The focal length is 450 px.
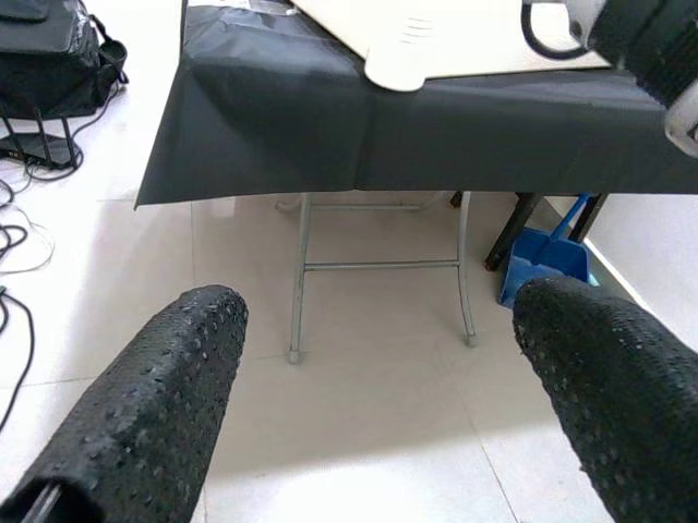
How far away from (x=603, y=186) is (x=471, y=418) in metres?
0.636

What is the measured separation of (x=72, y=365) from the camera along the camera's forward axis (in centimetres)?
87.9

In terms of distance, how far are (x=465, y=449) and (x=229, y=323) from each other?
0.957 meters

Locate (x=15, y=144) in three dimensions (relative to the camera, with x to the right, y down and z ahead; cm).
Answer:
(-96.0, -34.1, 123.9)

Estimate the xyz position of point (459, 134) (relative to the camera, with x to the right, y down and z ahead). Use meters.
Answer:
(0.104, -0.127, 0.430)

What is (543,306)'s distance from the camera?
90 mm

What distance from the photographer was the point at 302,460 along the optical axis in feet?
2.773

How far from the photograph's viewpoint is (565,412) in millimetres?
82

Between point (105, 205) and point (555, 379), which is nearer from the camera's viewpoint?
point (555, 379)

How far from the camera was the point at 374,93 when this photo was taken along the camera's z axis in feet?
1.270

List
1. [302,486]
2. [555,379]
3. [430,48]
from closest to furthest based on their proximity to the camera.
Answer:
[555,379]
[430,48]
[302,486]

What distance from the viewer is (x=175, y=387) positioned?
6.6 cm

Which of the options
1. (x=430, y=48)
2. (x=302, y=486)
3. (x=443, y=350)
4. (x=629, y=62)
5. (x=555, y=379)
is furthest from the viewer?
(x=443, y=350)

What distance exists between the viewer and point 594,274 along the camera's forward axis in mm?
1433

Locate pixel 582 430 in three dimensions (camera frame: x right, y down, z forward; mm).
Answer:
(40, 29, 76)

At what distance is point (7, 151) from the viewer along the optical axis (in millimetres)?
1239

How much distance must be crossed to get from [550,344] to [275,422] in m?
0.875

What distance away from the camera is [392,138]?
1.363 ft

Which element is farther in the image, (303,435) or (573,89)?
(303,435)

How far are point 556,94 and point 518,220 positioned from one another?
32.73 inches

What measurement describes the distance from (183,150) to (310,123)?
11.6cm

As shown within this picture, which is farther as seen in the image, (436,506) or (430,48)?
(436,506)

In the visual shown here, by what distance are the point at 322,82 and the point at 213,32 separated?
124 millimetres
